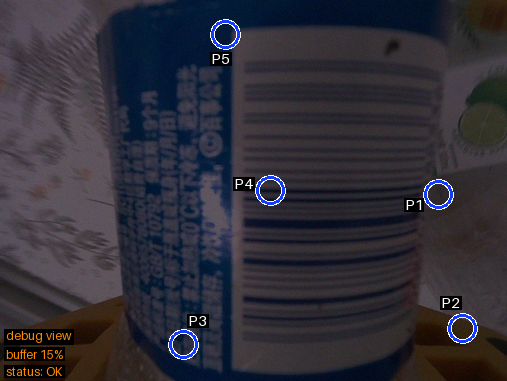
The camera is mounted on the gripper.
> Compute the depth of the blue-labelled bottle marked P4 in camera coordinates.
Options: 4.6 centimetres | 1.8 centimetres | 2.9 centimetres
4.6 centimetres
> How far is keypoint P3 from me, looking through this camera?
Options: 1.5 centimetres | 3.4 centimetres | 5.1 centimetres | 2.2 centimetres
5.1 centimetres
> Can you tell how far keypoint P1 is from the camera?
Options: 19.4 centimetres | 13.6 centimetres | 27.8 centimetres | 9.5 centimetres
19.4 centimetres
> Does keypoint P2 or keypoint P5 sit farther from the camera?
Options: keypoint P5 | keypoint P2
keypoint P2
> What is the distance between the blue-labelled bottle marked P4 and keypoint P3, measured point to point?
2.9 centimetres.
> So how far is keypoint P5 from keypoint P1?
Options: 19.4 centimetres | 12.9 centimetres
19.4 centimetres
